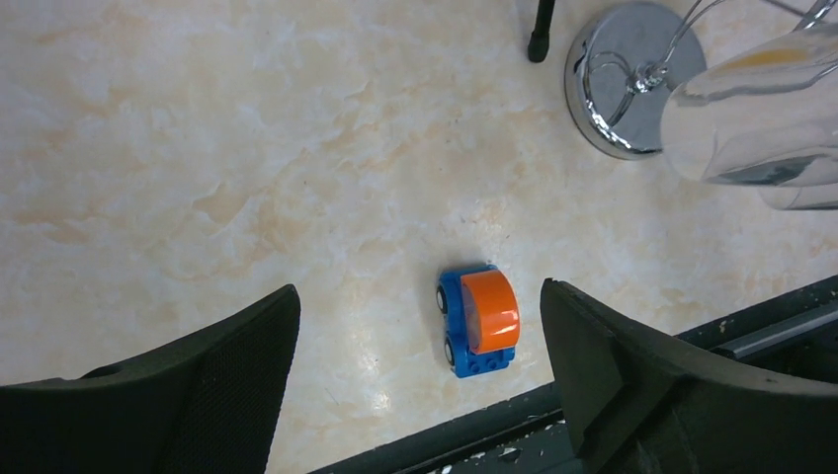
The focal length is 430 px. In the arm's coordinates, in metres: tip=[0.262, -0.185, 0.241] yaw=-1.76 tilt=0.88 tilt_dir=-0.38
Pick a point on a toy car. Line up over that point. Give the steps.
Toy car: at (475, 296)
Spot straight below the gripper: (369, 256)
Error right in the image: about 0.076 m
Error up in the image: about -0.028 m
Image right, in the arm's axes = (cos(yaw), sin(yaw)) = (cos(-1.76), sin(-1.76)) = (-0.188, -0.982)
Image up, in the arm's axes = (-sin(yaw), cos(yaw)) = (0.982, -0.188)
Move = error right * image right + error up * image up = 0.076 * (-0.188, -0.982) + (-0.028) * (0.982, -0.188) = (-0.042, -0.069) m
New position = tip + move = (0.262, -0.185) + (-0.042, -0.069) = (0.220, -0.254) m
Distance to move = sqrt((-0.042)^2 + (-0.069)^2) = 0.081 m
Lined up before moving (within 0.02 m)? 0.081 >= 0.02, so no
